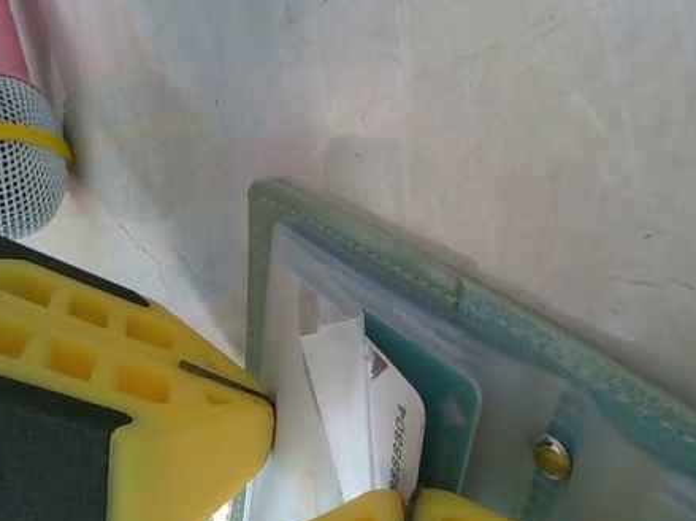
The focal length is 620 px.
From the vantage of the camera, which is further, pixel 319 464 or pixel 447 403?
pixel 319 464

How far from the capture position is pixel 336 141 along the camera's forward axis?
0.369 ft

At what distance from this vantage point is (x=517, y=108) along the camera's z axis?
0.268ft

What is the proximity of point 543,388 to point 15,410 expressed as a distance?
2.89 inches

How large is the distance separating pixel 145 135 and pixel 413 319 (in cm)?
11.0

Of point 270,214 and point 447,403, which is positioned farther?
point 270,214

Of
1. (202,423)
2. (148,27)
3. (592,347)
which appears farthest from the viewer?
(148,27)

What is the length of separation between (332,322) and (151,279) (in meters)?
0.097

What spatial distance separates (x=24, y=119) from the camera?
20.6cm

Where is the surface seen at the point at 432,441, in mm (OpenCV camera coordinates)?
(14, 30, 101)

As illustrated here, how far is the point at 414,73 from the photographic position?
0.312 ft

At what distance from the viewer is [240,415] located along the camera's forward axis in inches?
4.63

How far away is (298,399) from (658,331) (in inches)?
2.87

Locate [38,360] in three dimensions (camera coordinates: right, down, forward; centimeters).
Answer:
(-4.9, 1.6, 10.2)

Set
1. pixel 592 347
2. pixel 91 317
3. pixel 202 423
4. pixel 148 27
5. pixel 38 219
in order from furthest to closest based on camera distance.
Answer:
pixel 38 219 → pixel 148 27 → pixel 91 317 → pixel 202 423 → pixel 592 347

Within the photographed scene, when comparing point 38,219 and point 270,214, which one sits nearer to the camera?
point 270,214

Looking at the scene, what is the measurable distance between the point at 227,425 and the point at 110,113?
120mm

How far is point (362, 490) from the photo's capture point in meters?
0.107

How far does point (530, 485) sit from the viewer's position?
0.088 m

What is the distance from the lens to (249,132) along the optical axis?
0.135 metres

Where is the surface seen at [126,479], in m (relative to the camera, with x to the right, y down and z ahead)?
(-0.034, 0.034, 0.098)

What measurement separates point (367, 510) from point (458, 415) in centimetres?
2.3

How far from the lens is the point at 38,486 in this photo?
0.094 metres
